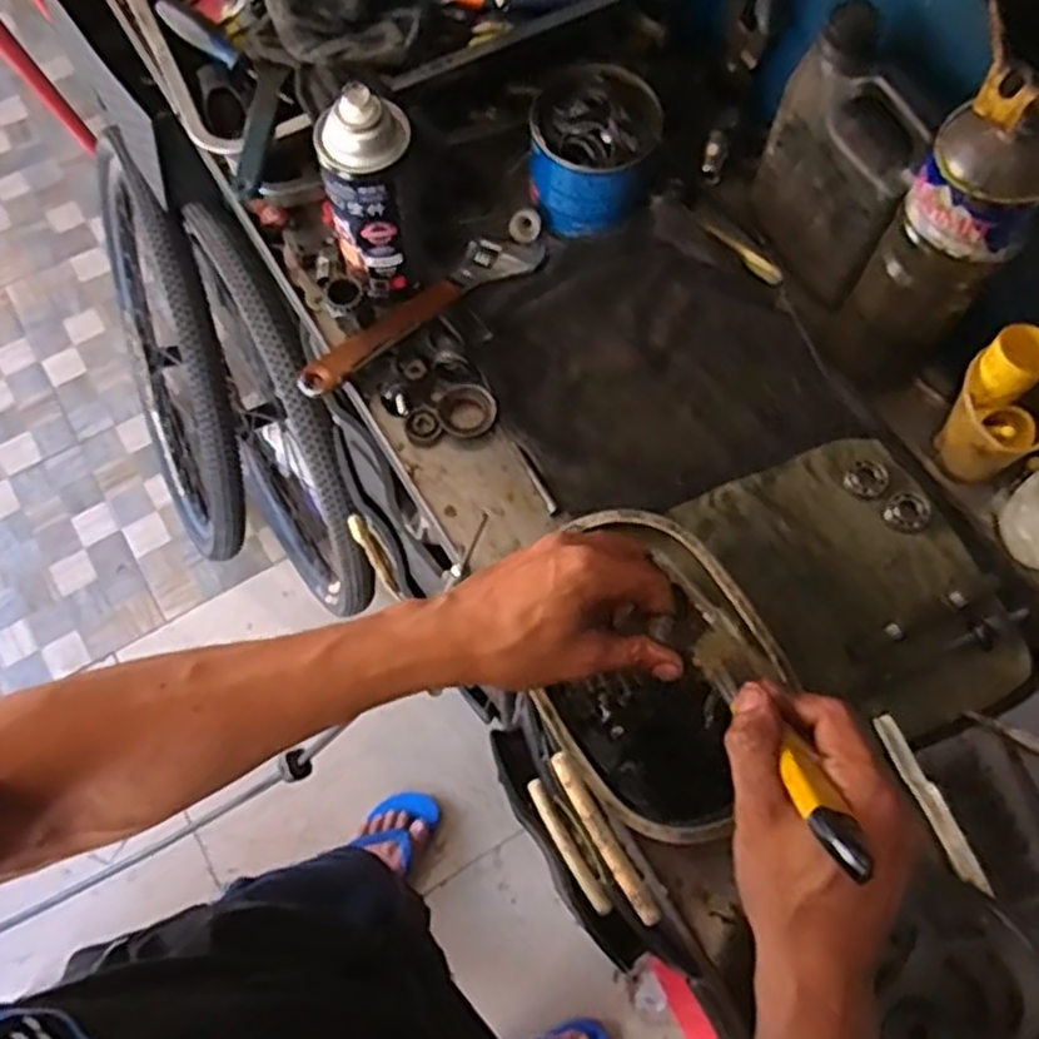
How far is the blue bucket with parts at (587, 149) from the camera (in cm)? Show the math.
Opposite edges: (592, 63), (592, 234)
Real size parallel to the image plane: about 13.8 cm
Apparent size = 234 - 63 = 171 px
Focal length: about 860 px
Distance from the camera = focal length * real size / apparent size = 860 * 13.8 / 171 = 69.4 cm
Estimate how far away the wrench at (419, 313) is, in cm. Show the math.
Opposite edges: (298, 384), (543, 239)
Real size parallel to the image plane: about 22.5 cm
Apparent size = sqrt((543 - 298)^2 + (384 - 239)^2) = 285 px
Distance from the camera = focal length * real size / apparent size = 860 * 22.5 / 285 = 67.9 cm
